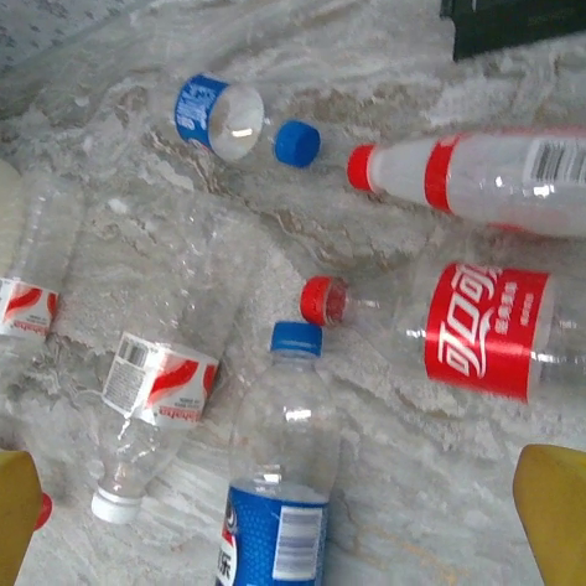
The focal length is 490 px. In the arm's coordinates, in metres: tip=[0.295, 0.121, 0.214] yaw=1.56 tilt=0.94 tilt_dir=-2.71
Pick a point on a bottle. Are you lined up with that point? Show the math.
Bottle: pixel (286, 430)
Spot straight below the gripper: (472, 471)
Error right in the picture ≈ -0.089 m
Error up in the picture ≈ 0.024 m
Picture right, in the arm's axes = (cos(yaw), sin(yaw)) = (cos(1.56), sin(1.56)) = (0.011, 1.000)
Picture up, in the arm's axes = (-sin(yaw), cos(yaw)) = (-1.000, 0.011)
Move = error right * picture right + error up * picture up = -0.089 * (0.011, 1.000) + 0.024 * (-1.000, 0.011) = (-0.025, -0.089) m
Target = tip + move = (0.295, 0.121) + (-0.025, -0.089) = (0.270, 0.032) m
Distance to move = sqrt((-0.025)^2 + (-0.089)^2) = 0.092 m
Lined up (within 0.02 m)? 0.092 >= 0.02, so no
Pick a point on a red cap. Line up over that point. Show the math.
Red cap: pixel (358, 161)
Spot straight below the gripper: (472, 471)
Error right in the picture ≈ -0.033 m
Error up in the picture ≈ 0.184 m
Picture right, in the arm's axes = (cos(yaw), sin(yaw)) = (cos(1.56), sin(1.56)) = (0.011, 1.000)
Picture up, in the arm's axes = (-sin(yaw), cos(yaw)) = (-1.000, 0.011)
Move = error right * picture right + error up * picture up = -0.033 * (0.011, 1.000) + 0.184 * (-1.000, 0.011) = (-0.184, -0.031) m
Target = tip + move = (0.295, 0.121) + (-0.184, -0.031) = (0.111, 0.090) m
Distance to move = sqrt((-0.184)^2 + (-0.031)^2) = 0.187 m
Lined up to begin with (within 0.02 m)? 0.187 >= 0.02, so no
